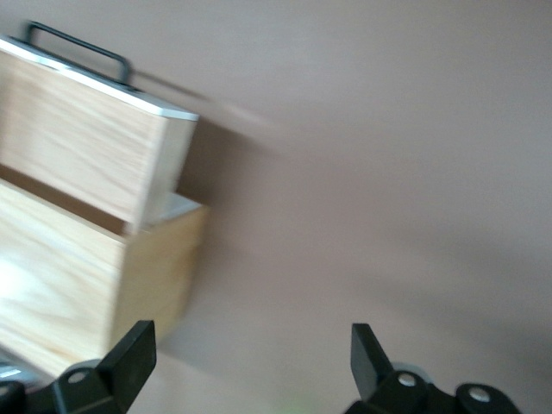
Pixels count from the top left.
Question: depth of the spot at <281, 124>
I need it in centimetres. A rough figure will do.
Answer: 51 cm.

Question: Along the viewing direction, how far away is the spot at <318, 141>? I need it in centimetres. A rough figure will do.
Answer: 50 cm.

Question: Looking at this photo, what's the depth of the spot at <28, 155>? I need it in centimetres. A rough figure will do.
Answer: 50 cm.

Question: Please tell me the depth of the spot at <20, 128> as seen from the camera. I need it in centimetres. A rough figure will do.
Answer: 50 cm.

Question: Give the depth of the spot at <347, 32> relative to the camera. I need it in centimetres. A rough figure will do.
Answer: 45 cm.

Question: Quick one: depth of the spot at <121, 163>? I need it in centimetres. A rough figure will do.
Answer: 46 cm.

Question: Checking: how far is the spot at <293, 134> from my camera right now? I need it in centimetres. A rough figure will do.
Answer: 51 cm.

